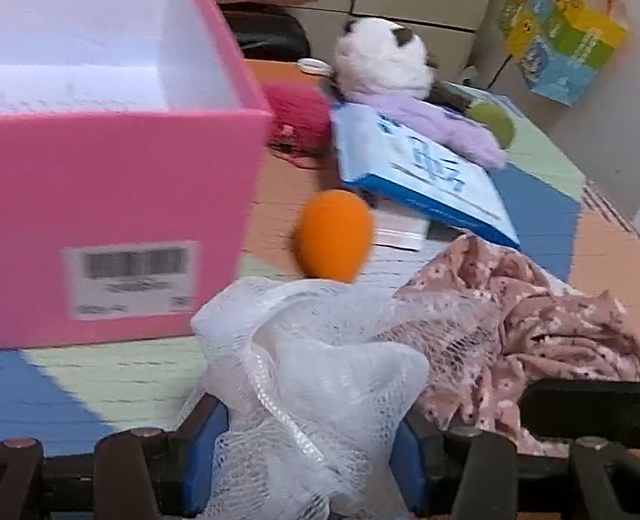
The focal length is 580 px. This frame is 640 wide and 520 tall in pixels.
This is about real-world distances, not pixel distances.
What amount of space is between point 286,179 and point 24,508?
1.002 ft

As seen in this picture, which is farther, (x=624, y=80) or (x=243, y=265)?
(x=624, y=80)

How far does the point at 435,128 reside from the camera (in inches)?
14.67

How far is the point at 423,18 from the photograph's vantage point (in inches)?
49.01

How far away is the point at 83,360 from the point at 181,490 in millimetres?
145

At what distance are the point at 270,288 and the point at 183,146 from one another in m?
0.065

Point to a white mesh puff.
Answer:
(318, 382)

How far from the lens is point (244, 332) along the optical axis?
0.458ft

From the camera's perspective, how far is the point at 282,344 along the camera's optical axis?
0.139 metres

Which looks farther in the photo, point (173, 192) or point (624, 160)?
point (624, 160)

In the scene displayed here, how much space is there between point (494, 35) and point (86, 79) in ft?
3.690

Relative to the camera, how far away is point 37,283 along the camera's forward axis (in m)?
0.200

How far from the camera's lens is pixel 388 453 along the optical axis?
0.135 meters

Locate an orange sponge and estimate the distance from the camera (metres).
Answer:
[335,235], 0.284 metres

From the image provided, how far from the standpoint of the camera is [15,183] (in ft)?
0.556

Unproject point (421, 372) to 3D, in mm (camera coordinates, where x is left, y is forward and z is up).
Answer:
(-25, 137, -27)

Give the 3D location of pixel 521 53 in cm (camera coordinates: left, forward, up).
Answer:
(-38.6, 100.4, 39.4)

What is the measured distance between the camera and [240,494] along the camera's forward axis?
0.129 m

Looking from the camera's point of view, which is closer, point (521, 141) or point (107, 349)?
point (107, 349)

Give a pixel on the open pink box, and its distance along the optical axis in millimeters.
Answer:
[1,196], 172 millimeters
